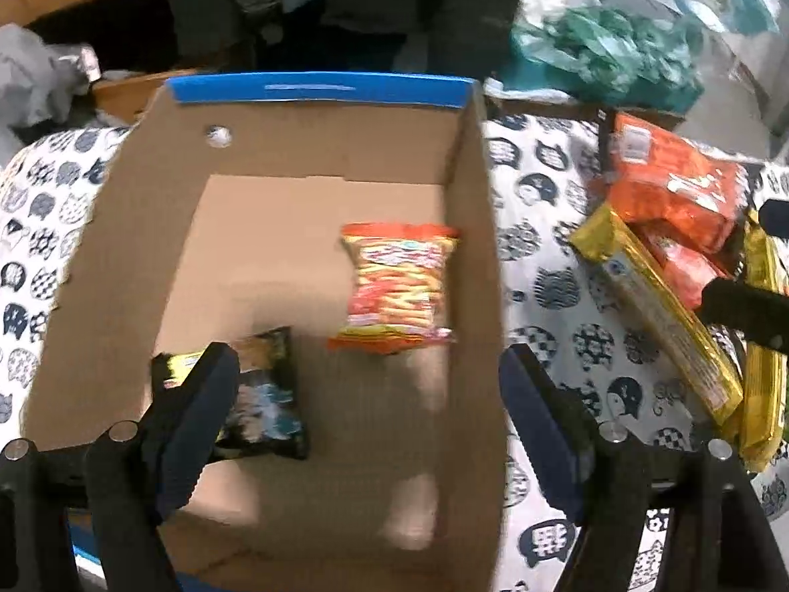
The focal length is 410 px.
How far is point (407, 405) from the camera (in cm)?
24.9
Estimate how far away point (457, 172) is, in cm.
29.0
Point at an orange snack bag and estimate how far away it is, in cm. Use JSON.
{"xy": [398, 285], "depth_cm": 24.5}
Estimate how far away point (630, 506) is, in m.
0.048
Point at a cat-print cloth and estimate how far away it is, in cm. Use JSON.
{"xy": [556, 269], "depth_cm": 28.3}
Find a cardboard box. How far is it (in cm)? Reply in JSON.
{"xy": [323, 86], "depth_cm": 26.2}
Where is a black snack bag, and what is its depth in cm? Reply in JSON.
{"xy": [269, 403], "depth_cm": 23.2}
